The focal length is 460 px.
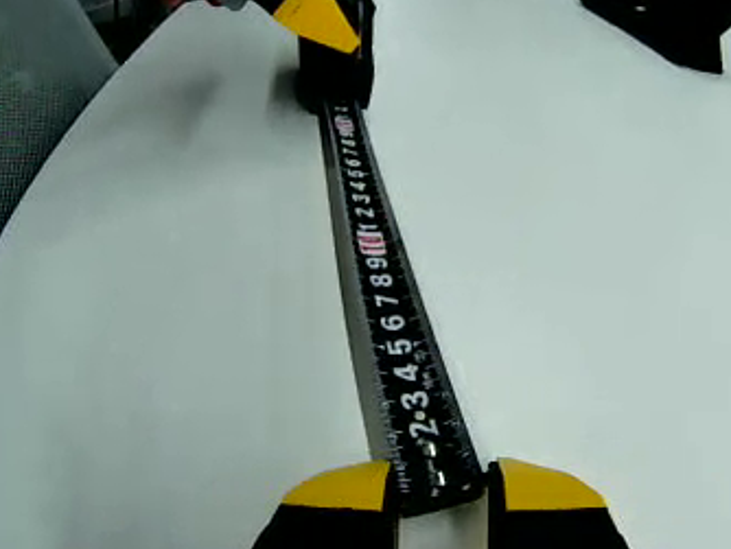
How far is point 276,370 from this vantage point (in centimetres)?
15.8

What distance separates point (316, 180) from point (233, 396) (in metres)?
0.12

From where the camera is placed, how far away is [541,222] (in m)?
0.20

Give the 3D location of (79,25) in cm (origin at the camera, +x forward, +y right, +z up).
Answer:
(34.2, -29.3, 22.7)

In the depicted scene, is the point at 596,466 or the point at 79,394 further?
the point at 79,394

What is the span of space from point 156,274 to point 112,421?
0.07 metres

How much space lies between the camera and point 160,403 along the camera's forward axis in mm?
150

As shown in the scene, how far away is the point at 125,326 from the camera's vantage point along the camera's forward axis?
17.2 centimetres

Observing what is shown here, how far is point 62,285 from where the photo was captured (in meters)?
0.19

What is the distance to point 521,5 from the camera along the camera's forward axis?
455mm

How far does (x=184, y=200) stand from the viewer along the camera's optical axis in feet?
0.73

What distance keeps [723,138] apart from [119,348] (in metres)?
0.38

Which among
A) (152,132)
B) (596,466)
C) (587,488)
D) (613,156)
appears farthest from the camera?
(152,132)

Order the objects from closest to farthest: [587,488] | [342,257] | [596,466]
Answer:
[587,488] < [596,466] < [342,257]

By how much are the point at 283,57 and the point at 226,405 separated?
291 mm

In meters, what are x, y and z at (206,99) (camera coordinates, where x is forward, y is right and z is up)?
(0.300, -0.117, 0.119)

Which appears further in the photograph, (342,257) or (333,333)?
(342,257)

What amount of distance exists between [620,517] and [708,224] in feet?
0.55

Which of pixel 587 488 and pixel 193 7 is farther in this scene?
pixel 193 7

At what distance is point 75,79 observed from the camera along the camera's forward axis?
1.120 ft

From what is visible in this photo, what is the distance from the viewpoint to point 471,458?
117 mm

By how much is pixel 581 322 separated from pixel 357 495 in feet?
0.38

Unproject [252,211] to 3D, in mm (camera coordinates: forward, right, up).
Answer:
(215, -54, 29)
